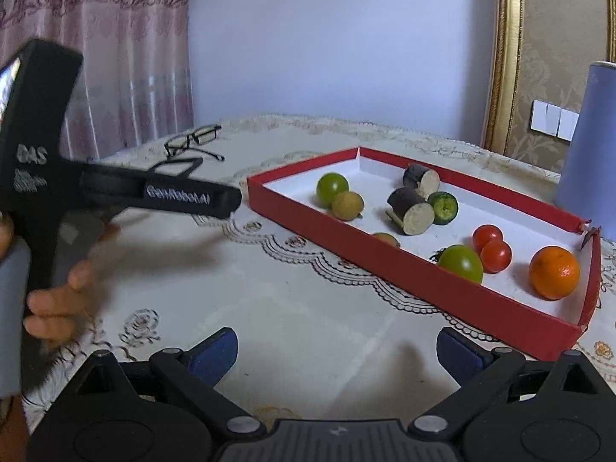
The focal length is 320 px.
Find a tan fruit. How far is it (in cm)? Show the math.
Position in the image: (347, 205)
Opposite edges: (335, 198), (360, 213)
Span in pixels = √((360 - 335)² + (213 - 198)²) = 29 px
True span ≈ 2.7 cm
Depth = focal length × true span / span in pixels = 320 × 2.7 / 29 = 29.8 cm
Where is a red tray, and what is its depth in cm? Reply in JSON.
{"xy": [482, 307], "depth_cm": 17.7}
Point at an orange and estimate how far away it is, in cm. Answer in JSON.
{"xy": [554, 272], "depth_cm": 19.7}
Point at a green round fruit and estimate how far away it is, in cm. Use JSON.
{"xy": [332, 188], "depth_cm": 31.1}
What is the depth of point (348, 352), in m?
0.175
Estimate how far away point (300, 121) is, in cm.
76.1
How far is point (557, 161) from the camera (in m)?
0.754
